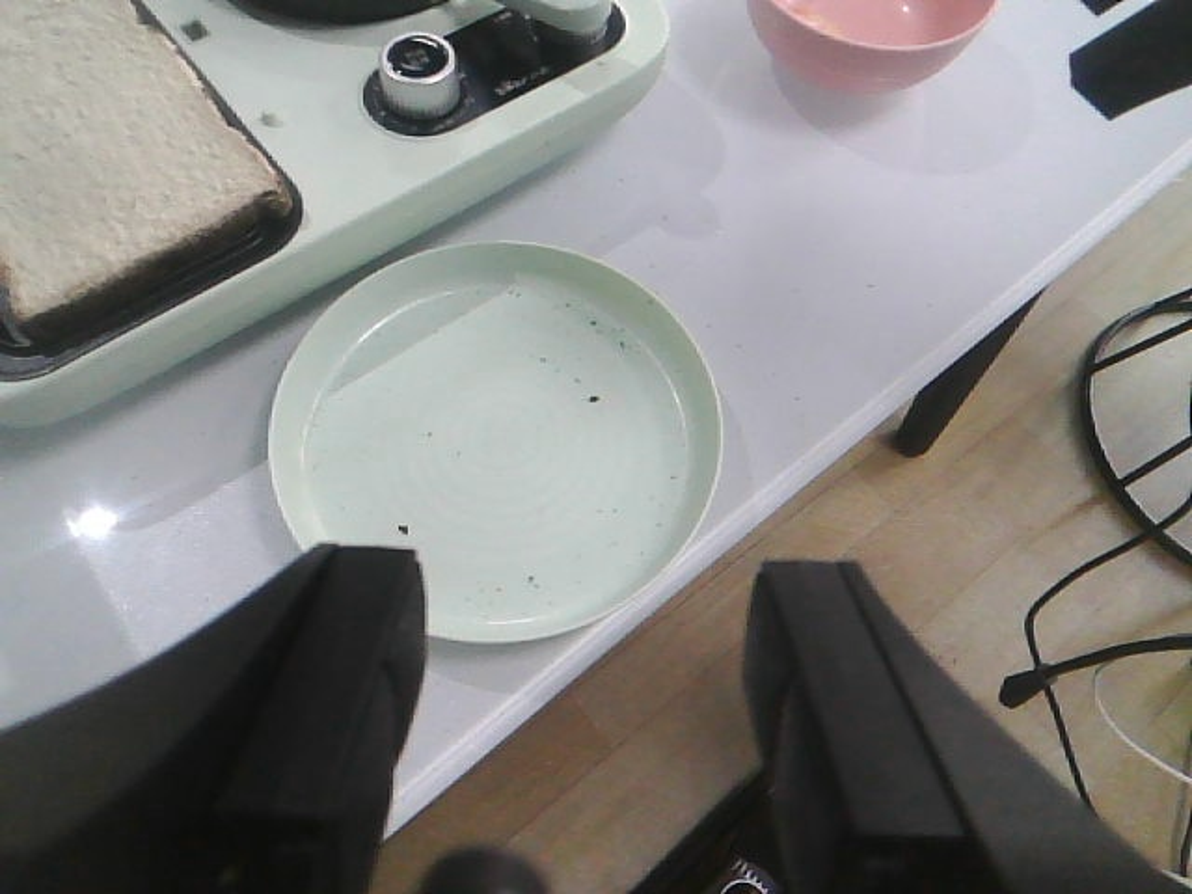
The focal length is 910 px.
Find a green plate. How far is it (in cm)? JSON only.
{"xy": [498, 410], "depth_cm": 39.7}
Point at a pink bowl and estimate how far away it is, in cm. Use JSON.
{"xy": [846, 45], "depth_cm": 44.5}
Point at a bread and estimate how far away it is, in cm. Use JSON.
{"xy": [131, 181], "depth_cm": 35.5}
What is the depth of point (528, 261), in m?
0.422
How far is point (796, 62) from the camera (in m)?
0.474
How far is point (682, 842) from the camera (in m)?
1.032
